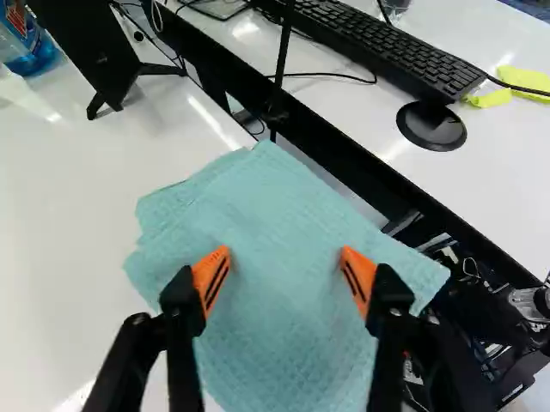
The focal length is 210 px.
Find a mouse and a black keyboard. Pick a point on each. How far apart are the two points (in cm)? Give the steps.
Mouse: at (428, 124), depth ≈ 26.7 cm
Black keyboard: at (421, 69), depth ≈ 27.7 cm
Gap in the image plane ≈ 8.1 cm
Depth gap = 27.7 − 26.7 = 1.0 cm
Distance = √(gap in the image plane² + depth gap²) = √(8.1² + 1.0²) = 8.2 cm
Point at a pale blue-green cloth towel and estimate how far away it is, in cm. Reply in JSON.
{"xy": [285, 345], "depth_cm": 15.4}
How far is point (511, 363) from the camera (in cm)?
66.9
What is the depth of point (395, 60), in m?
0.28
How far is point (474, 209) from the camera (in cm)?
21.8
